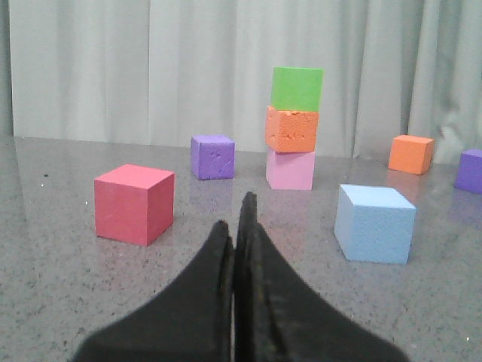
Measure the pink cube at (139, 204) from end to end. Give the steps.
Actual size ≈ 7.9 cm
Endpoints: (95, 203), (172, 206)
Size in pixels = √((172 - 95)² + (206 - 203)²) = 77 px
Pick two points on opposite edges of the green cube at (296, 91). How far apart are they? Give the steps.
Actual size ≈ 5.8 cm
Endpoints: (296, 110), (298, 68)
Size in pixels = √((298 - 296)² + (110 - 68)²) = 42 px
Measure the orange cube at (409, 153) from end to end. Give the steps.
Actual size ≈ 7.5 cm
Endpoints: (391, 150), (431, 157)
Size in pixels = √((431 - 391)² + (157 - 150)²) = 41 px
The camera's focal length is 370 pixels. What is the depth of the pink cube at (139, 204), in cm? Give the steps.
Depth = focal length · actual size / size in pixels = 370 · 7.9 / 77 = 38.0 cm
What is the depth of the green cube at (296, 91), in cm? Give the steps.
Depth = focal length · actual size / size in pixels = 370 · 5.8 / 42 = 51.1 cm
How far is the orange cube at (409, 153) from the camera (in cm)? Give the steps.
Depth = focal length · actual size / size in pixels = 370 · 7.5 / 41 = 67.7 cm
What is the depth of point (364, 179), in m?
0.64
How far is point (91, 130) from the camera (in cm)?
80.2
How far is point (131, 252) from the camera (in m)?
0.36
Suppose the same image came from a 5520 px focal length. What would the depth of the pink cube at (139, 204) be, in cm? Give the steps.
Depth = focal length · actual size / size in pixels = 5520 · 7.9 / 77 = 566.3 cm
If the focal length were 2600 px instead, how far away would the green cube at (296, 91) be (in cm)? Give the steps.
Depth = focal length · actual size / size in pixels = 2600 · 5.8 / 42 = 359.0 cm
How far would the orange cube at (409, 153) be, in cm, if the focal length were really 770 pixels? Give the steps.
Depth = focal length · actual size / size in pixels = 770 · 7.5 / 41 = 140.9 cm
